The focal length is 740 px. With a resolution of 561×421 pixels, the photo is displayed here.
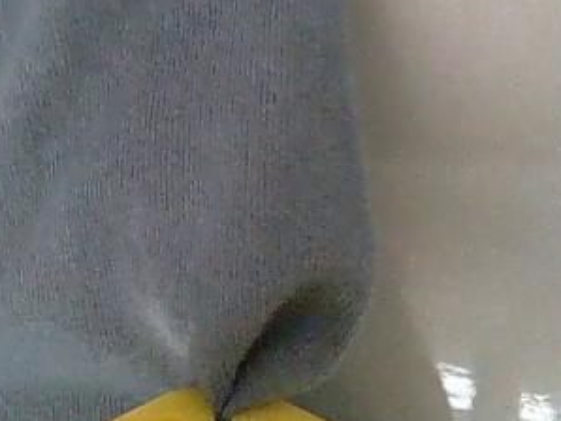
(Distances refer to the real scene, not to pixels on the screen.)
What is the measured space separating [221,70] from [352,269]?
34mm

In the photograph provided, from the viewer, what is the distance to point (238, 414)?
85 mm

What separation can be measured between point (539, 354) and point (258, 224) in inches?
1.88

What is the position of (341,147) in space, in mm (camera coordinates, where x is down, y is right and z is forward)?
(-9, 9, 106)

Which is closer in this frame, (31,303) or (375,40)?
(375,40)

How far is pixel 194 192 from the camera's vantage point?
109 mm

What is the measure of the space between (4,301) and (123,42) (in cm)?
5.4

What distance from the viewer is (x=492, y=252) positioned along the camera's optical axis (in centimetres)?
11.1

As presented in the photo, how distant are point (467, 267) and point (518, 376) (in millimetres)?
20

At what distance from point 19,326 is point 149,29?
61 mm

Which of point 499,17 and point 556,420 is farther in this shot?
point 556,420

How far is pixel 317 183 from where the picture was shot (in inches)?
4.15

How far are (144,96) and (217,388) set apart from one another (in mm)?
43

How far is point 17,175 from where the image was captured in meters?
0.12

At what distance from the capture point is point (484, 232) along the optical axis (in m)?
0.11

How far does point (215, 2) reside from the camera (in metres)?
0.10

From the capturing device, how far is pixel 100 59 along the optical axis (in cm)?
10.8

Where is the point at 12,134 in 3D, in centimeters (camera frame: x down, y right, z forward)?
(-1.2, -4.4, 11.6)

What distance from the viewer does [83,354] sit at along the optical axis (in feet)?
0.42

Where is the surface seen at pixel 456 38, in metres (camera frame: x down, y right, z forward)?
(-0.023, 0.023, 0.098)

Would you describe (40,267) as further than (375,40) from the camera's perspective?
Yes
